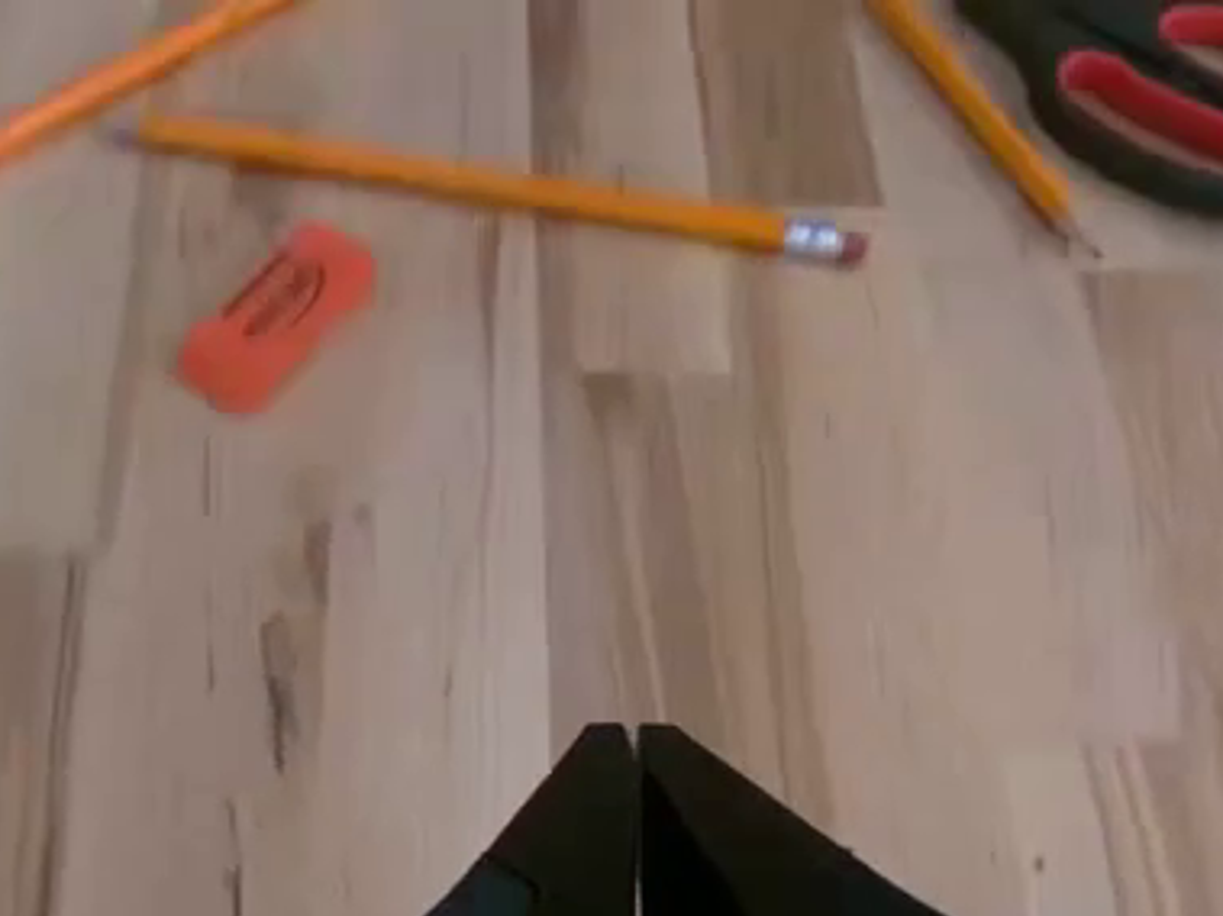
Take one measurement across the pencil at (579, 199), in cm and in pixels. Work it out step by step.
Actual span ≈ 17.6 cm
Endpoints: (141, 126), (867, 248)
Apparent span = √((867 - 141)² + (248 - 126)²) = 736 px
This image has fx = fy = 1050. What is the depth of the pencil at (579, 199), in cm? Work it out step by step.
Depth = focal length × actual span / apparent span = 1050 × 17.6 / 736 = 25.1 cm
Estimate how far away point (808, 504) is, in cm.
22.3
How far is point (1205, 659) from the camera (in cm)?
21.3
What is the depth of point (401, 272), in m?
0.242
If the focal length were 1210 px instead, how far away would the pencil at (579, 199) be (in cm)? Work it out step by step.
Depth = focal length × actual span / apparent span = 1210 × 17.6 / 736 = 28.9 cm
